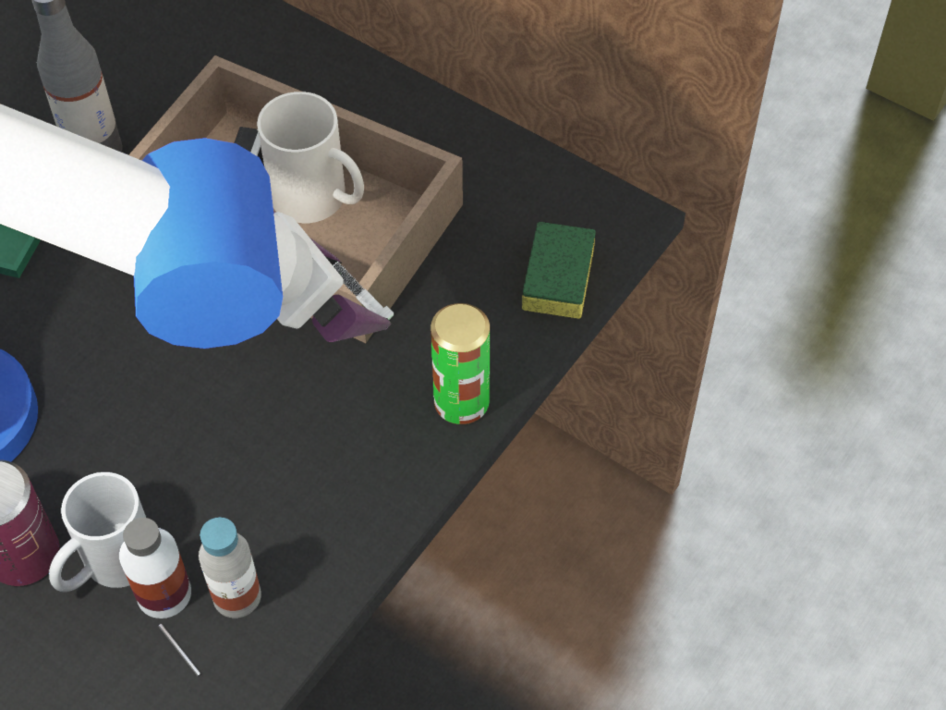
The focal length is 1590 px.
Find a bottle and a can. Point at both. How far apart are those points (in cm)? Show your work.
Bottle: at (73, 78), depth ≈ 158.6 cm
Can: at (461, 362), depth ≈ 143.1 cm
Difference in the image plane ≈ 48.1 cm
Depth difference = 158.6 − 143.1 = 15.5 cm
Total distance = √(difference in the image plane² + depth difference²) = √(48.1² + 15.5²) = 50.5 cm
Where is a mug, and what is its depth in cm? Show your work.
Location: (309, 170)
Edge pixels: (278, 96), (327, 217)
Apparent size = √((327 − 278)² + (217 − 96)²) = 131 px
True size ≈ 13.4 cm
Distance = focal length × true size ÷ apparent size = 1590 × 13.4 ÷ 131 = 162.6 cm
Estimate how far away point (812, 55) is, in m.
2.841
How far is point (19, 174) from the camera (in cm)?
114.5
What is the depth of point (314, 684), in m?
1.407
